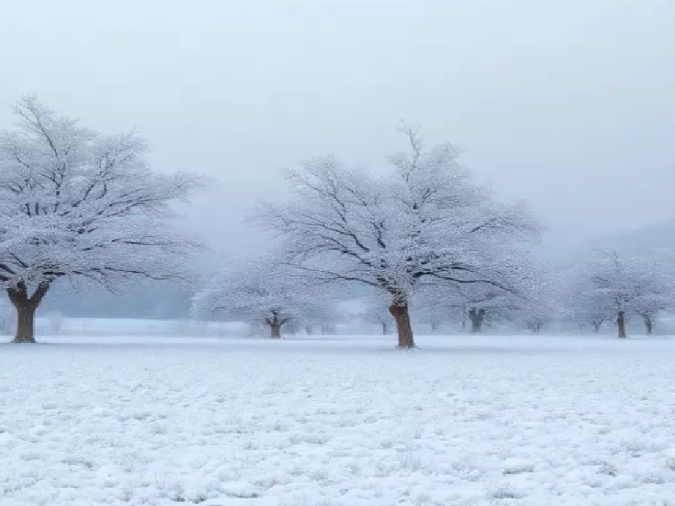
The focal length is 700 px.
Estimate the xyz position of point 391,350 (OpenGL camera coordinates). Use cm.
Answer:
(175, -326, -2340)

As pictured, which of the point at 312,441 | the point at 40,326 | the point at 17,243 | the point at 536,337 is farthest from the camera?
the point at 40,326

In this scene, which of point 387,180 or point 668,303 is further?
point 668,303

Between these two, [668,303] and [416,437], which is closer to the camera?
[416,437]

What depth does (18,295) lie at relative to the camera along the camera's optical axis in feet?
82.9

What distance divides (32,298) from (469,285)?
15885 mm

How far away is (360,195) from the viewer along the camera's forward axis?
2424 centimetres

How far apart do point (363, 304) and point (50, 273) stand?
130 ft

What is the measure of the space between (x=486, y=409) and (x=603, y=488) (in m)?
3.50

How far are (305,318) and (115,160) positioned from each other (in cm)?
2764

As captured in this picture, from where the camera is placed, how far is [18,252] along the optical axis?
22520 millimetres

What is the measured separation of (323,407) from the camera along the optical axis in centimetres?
834

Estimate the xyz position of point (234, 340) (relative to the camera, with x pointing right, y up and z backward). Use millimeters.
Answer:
(-5460, -4597, -36571)

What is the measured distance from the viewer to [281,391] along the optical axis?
10038 millimetres

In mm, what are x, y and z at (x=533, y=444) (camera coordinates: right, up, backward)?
(1712, -1686, -6242)

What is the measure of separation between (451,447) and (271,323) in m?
38.6

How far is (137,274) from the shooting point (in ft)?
81.6

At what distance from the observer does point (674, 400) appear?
9.26 m

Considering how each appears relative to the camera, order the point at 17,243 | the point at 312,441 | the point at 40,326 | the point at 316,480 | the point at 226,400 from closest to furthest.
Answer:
the point at 316,480 → the point at 312,441 → the point at 226,400 → the point at 17,243 → the point at 40,326

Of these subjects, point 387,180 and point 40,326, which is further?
point 40,326

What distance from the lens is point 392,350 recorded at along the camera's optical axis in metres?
23.4

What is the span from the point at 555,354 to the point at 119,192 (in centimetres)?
1589

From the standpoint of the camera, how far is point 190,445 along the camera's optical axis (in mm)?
6056
